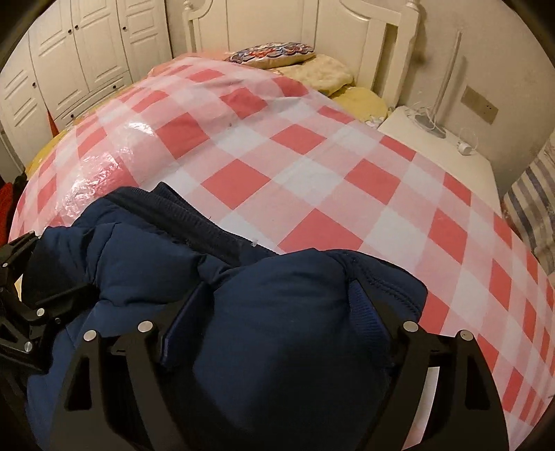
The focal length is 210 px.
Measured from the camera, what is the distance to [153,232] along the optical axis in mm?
142

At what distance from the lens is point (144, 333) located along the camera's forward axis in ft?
0.21

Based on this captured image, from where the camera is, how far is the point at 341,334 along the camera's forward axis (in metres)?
0.10

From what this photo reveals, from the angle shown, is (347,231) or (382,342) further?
(347,231)

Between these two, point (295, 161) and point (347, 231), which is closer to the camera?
point (347, 231)

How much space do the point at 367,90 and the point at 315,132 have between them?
0.73m

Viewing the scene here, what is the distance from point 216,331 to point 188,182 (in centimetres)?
17.0

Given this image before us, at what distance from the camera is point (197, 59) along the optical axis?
34.1cm

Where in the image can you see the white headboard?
(347, 24)

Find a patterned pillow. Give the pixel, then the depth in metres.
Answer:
(273,52), 0.593 metres

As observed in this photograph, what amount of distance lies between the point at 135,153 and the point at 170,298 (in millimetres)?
197

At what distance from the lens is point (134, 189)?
16.1 cm

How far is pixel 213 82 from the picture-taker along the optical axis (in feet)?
0.89

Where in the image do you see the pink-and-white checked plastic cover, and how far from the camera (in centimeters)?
(312, 166), 22.8 centimeters

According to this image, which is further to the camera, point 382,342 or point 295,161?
point 295,161

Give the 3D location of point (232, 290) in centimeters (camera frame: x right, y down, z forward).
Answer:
(-2.6, 3.4, 11.6)

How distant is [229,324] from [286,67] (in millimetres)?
824

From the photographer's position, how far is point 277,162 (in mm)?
232

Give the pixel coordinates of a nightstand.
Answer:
(433,146)

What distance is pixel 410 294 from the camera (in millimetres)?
119

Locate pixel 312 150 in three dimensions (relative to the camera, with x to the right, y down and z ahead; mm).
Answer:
(41, -97, 245)
